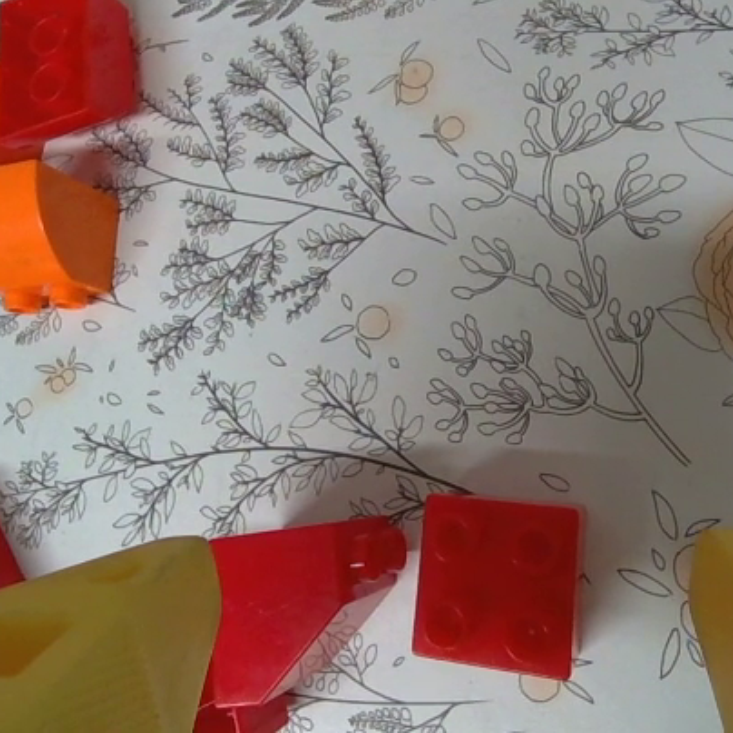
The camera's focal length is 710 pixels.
### If the image were flipped vertically, which would be further left, the red square plastic brick at pixel [499, 559] or the red lego at pixel [68, 69]?
the red lego

### From the camera's viewpoint, would 'go left of the red lego at pixel [68, 69]' be a good hint for finding the red square plastic brick at pixel [499, 559]?
no

### Ranking the objects by how close they appear to the image's bottom edge, closest first, does the red lego at pixel [68, 69] rank above the red square plastic brick at pixel [499, 559]?
no

